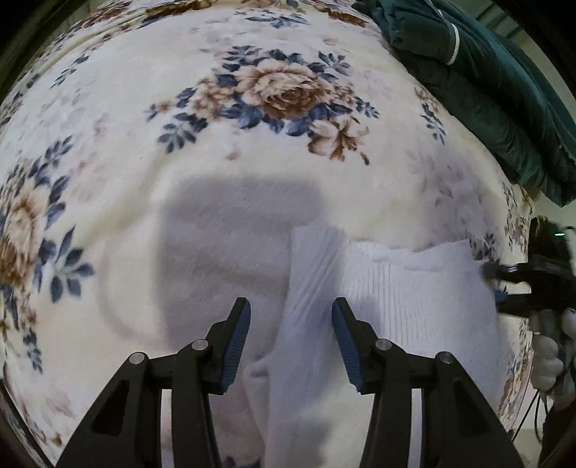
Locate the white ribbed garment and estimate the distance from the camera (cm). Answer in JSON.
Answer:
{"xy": [396, 310], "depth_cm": 15.0}

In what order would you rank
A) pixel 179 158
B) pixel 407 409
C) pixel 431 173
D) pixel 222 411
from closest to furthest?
pixel 407 409
pixel 222 411
pixel 179 158
pixel 431 173

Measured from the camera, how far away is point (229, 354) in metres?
0.078

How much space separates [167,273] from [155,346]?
1.96 inches

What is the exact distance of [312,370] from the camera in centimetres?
13.6

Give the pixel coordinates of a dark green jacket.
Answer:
[486,79]

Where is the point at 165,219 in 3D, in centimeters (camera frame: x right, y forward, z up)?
(-8.4, 13.3, 1.7)

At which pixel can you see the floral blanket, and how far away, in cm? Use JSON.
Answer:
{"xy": [180, 151], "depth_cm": 14.6}

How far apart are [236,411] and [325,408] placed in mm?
65

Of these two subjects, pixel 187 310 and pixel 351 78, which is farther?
pixel 351 78

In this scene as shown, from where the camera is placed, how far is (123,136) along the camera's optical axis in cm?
13.0

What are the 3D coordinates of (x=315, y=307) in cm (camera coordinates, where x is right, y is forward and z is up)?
(1.9, 14.5, -4.4)

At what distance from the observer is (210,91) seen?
0.164m

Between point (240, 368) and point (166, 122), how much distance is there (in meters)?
0.200

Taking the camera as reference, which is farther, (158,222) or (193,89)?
(193,89)

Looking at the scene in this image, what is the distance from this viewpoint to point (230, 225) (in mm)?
146

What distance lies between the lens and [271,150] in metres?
0.170

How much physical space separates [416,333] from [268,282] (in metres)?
0.125

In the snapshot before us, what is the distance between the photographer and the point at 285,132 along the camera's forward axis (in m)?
0.178

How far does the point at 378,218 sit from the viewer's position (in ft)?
0.597
